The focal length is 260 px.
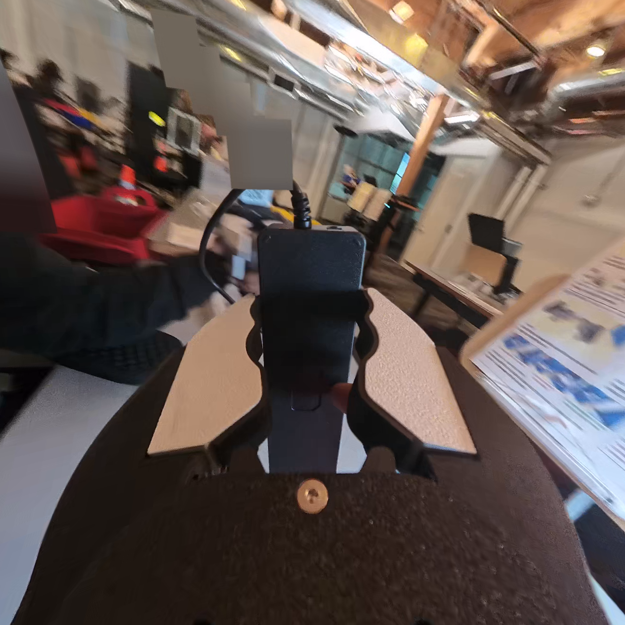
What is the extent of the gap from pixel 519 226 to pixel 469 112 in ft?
6.552

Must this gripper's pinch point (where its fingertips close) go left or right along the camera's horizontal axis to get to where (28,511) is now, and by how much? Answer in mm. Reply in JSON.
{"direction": "left", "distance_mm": 271}

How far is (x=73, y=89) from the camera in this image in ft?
11.790

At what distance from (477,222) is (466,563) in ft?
7.457

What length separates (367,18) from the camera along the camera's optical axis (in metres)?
2.857

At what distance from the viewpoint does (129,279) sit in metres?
0.386

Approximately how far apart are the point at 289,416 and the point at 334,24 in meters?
4.342

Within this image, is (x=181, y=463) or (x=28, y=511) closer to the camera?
(x=181, y=463)

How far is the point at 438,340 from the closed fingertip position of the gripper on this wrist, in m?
2.324

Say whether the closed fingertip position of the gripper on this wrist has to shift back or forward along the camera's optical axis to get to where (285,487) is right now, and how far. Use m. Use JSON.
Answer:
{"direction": "back", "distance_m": 0.093}

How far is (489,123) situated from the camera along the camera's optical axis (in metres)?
3.565

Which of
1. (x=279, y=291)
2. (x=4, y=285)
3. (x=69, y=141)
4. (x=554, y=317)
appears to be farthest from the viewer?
(x=69, y=141)

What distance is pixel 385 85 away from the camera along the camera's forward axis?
4.545 m

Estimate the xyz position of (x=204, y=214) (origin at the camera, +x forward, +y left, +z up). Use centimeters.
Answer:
(115.0, 47.2, 42.9)

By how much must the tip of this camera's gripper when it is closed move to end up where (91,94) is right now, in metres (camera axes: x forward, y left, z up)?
(3.144, 2.769, 2.721)

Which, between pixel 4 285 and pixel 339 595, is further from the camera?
pixel 4 285

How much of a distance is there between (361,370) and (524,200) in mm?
5785

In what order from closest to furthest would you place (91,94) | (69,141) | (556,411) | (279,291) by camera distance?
(279,291) < (556,411) < (91,94) < (69,141)

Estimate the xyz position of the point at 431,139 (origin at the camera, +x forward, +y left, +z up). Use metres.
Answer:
(4.143, -1.875, 2.734)

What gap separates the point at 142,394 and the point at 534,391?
506mm

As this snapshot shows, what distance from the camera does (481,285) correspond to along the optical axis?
2176 mm

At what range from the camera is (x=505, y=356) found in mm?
446

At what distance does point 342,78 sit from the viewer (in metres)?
4.816

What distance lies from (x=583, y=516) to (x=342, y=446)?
1273 millimetres

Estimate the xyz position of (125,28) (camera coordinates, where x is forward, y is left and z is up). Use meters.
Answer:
(4.474, 3.185, 4.840)

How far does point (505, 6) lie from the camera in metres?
2.983
